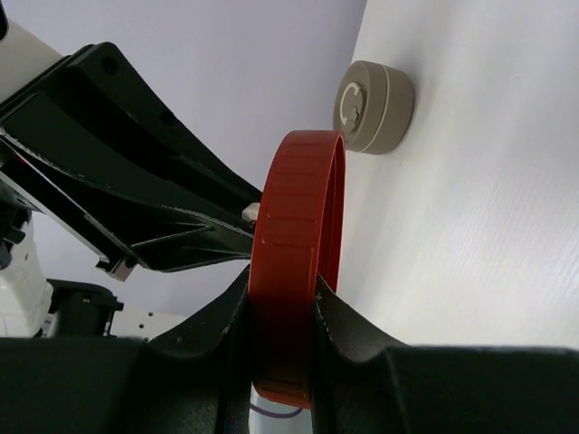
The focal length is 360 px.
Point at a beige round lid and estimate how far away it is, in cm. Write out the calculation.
Location: (374, 99)
Endpoints: (364, 152), (382, 65)
Size in the image = √((382 - 364)² + (152 - 65)²) = 89 px
Physical size ≈ 10.7 cm
Distance from the camera = focal length × physical size / size in the image = 360 × 10.7 / 89 = 43.3 cm
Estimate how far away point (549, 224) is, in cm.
25.4
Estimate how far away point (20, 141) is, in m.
0.130
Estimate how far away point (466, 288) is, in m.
0.324
